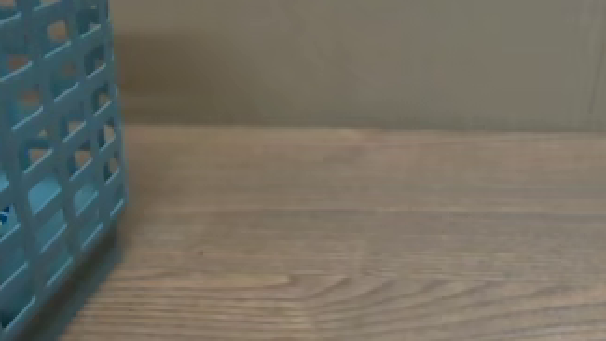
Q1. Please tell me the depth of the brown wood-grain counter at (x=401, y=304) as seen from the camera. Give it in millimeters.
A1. 372 millimeters.

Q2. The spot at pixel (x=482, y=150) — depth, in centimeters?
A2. Maybe 56.2 centimeters.

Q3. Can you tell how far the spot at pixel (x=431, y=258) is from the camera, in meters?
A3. Somewhere near 0.413 meters.

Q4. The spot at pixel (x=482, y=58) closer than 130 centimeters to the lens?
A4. Yes.

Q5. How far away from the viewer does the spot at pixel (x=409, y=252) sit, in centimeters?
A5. Looks like 42.2 centimeters.

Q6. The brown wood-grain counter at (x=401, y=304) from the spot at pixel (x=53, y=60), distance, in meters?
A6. About 0.235 meters apart.

